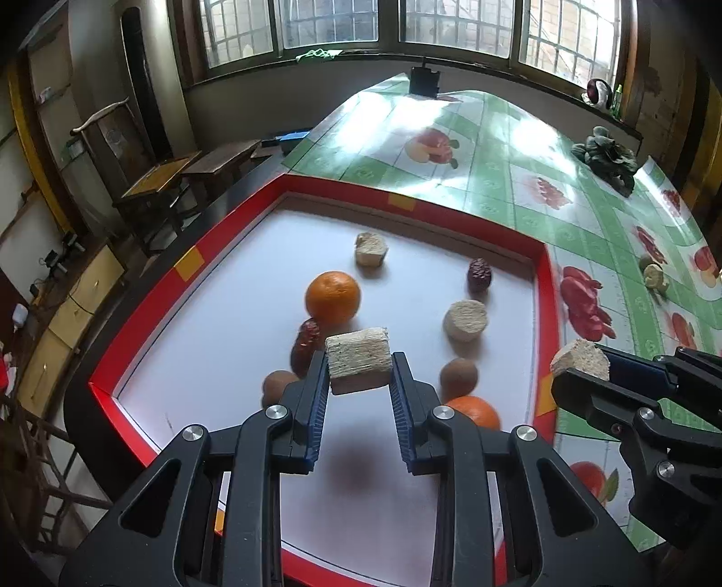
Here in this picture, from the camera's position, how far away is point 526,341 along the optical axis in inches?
6.66

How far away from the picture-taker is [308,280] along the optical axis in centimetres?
20.3

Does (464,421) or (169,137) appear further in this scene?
(169,137)

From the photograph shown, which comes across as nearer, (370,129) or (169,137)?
(370,129)

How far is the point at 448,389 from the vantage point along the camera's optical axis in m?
0.137

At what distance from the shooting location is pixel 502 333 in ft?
0.570

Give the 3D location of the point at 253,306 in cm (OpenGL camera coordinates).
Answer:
(-7.4, -0.8, -18.9)

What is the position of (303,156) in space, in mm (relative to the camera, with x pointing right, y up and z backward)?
(-69, 174, -314)

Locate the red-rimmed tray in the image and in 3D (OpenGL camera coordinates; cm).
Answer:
(361, 190), at (0.4, 9.7, -24.5)

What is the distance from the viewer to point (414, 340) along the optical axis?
170mm

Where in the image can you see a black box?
(424, 81)

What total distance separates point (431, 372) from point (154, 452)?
18.1cm

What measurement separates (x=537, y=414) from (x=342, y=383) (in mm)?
116

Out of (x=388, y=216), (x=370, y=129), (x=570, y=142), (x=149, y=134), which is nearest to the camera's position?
(x=388, y=216)

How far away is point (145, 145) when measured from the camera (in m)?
1.104

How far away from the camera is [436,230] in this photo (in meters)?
0.240

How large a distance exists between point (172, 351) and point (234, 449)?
14.0cm

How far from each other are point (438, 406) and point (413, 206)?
0.633 ft

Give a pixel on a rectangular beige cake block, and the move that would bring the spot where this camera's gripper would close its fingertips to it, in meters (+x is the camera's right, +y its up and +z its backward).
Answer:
(359, 357), offset (0.001, 0.010, 0.020)

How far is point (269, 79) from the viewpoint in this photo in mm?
1145
